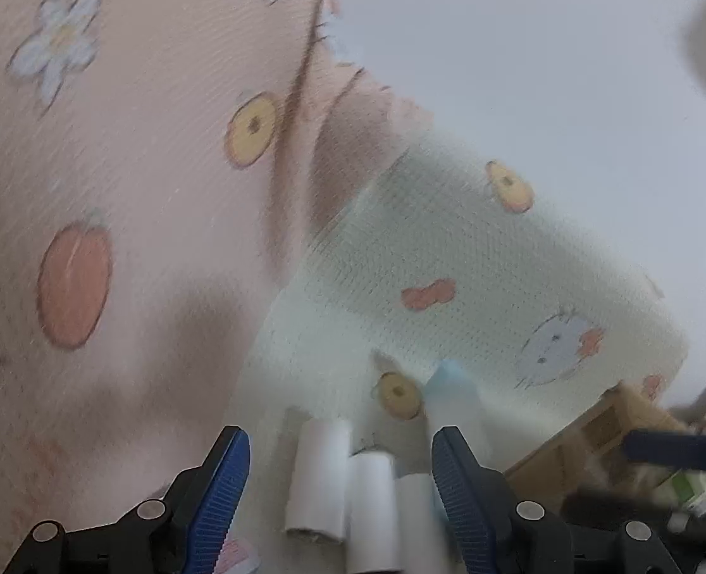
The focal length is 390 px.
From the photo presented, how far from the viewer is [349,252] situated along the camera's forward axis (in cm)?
42.5

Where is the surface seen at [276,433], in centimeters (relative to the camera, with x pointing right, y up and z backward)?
(-6.8, -12.8, -32.1)

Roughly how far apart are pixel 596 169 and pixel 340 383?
43.0 centimetres

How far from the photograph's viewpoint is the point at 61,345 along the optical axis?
178 mm

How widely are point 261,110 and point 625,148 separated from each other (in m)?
0.458

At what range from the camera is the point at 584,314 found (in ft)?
1.405

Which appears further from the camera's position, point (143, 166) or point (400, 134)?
point (400, 134)

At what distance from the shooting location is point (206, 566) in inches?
2.69

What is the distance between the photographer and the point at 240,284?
0.367 m

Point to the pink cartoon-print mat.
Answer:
(38,167)

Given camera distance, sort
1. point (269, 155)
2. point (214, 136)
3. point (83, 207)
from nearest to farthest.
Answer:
1. point (83, 207)
2. point (214, 136)
3. point (269, 155)

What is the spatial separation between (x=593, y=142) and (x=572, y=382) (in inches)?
13.02

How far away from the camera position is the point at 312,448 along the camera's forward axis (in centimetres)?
30.8

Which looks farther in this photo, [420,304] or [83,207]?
[420,304]

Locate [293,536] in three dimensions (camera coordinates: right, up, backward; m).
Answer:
(-0.047, -0.195, -0.258)

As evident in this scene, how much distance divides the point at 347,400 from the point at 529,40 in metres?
0.478

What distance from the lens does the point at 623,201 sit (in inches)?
17.55

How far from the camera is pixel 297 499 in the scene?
27.2cm
